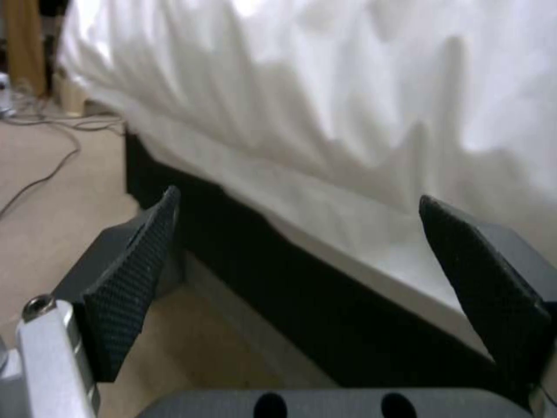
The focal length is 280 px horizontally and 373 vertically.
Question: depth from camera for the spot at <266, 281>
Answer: 38.3 cm

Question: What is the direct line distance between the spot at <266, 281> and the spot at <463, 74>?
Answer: 28.1 cm

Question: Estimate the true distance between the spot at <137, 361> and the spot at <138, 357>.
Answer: 0.8 cm

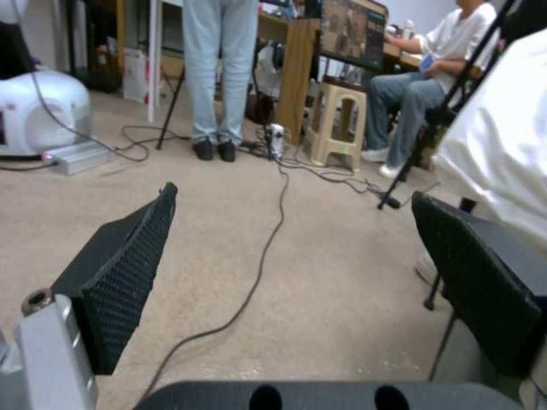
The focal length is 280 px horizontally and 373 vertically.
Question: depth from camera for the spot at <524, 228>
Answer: 34.2 cm

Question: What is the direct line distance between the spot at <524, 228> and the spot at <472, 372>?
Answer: 26.1 cm

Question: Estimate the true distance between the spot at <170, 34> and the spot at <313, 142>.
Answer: 291.0 cm

